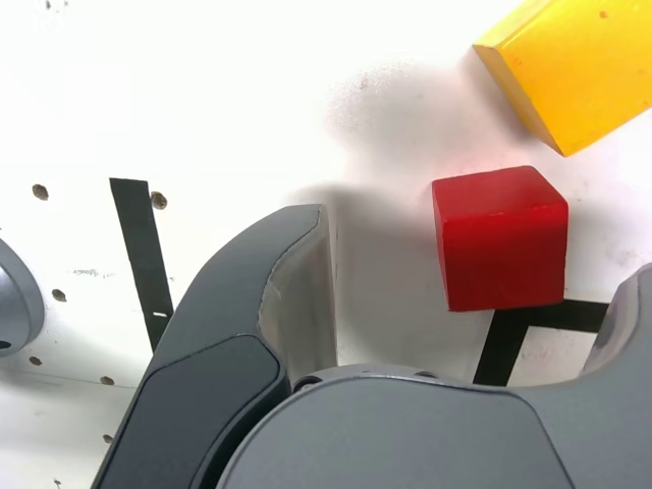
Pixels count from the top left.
(1) If you crop this photo from the bottom edge upward, is the yellow cube @ (568, 61) the last of the two to be cut away, compared with the red cube @ (501, 219)?
Solution: yes
(2) Want the red cube @ (501, 219) closer to the image centre? Push it from which side, right or left?
Solution: right
(3) One statement says the yellow cube @ (568, 61) is right of the image centre; another says it is left. Which should be rejected, the second or the first?
Solution: the second
